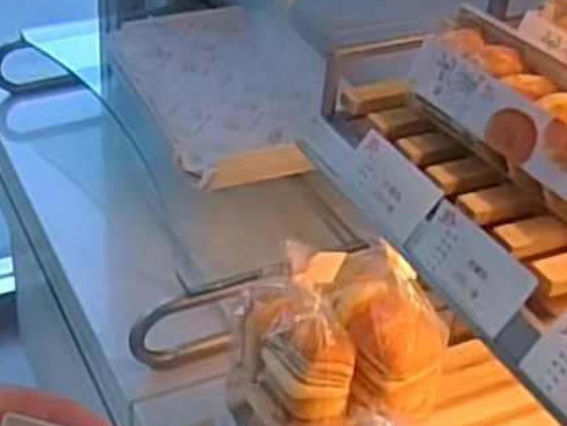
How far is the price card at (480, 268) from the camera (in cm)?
59.3
